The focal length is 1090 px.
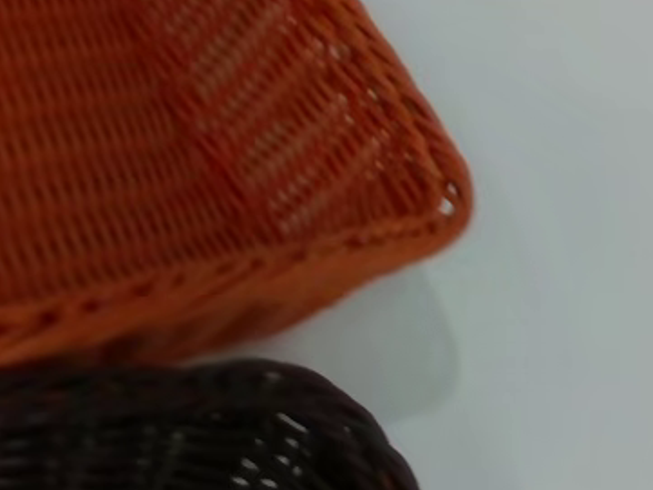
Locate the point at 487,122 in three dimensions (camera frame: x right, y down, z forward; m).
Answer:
(0.075, -0.057, 0.519)

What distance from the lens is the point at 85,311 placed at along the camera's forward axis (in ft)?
0.91

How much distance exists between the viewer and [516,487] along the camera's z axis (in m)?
0.40

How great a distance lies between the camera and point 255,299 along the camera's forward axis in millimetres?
307

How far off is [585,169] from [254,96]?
0.590 feet

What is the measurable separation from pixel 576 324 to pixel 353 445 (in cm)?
20.6

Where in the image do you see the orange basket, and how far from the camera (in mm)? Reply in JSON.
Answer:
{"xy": [283, 58], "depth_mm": 413}

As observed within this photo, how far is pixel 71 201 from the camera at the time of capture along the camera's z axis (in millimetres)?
404

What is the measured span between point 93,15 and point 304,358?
177 millimetres

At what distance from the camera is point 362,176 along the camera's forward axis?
0.38 meters

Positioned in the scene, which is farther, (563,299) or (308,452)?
(563,299)

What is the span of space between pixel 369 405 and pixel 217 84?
0.14 m

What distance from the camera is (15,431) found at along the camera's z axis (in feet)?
0.86

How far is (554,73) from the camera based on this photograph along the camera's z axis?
0.56 metres

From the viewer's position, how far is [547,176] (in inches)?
20.08

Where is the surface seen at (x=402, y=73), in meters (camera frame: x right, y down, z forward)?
(0.026, -0.060, 0.385)

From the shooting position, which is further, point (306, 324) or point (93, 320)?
point (306, 324)
